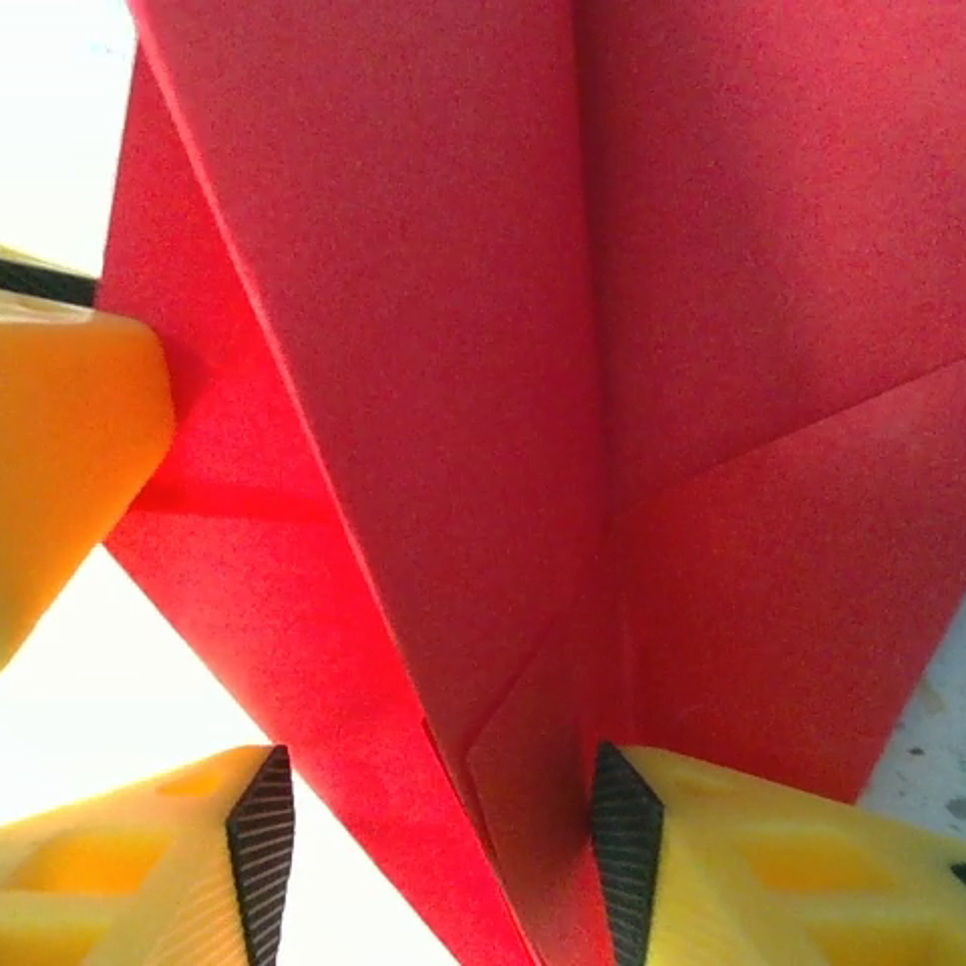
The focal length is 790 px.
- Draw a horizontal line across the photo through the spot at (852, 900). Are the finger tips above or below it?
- Above
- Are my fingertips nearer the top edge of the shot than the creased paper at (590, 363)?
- Nope
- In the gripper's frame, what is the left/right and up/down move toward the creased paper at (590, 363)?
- Right 17 mm, up 45 mm
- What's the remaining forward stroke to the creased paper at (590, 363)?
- 20 mm
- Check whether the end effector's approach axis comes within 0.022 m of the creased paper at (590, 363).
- Nope
